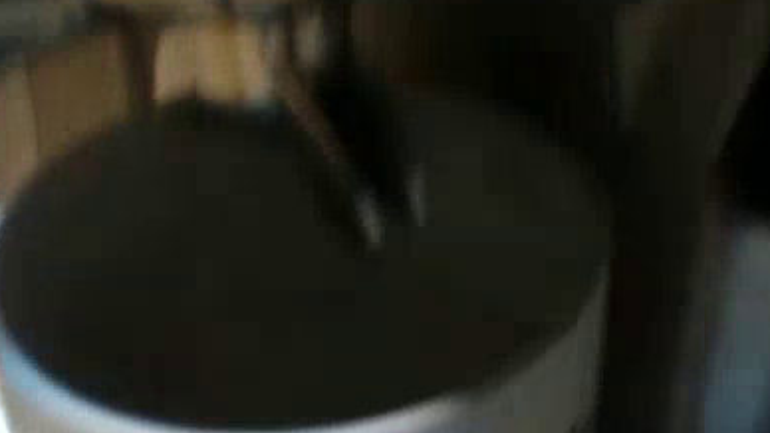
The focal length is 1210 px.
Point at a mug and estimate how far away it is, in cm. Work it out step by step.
Pixel: (201, 348)
Opposite edges: (12, 432), (590, 432)
Size in pixels = 590 - 12 = 578 px
Actual size: about 7.4 cm
Distance from the camera = focal length * actual size / size in pixels = 1210 * 7.4 / 578 = 15.5 cm
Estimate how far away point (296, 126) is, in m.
0.15
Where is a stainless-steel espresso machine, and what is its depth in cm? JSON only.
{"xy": [769, 348], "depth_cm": 20.0}
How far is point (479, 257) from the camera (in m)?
0.15
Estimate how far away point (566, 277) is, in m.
0.15
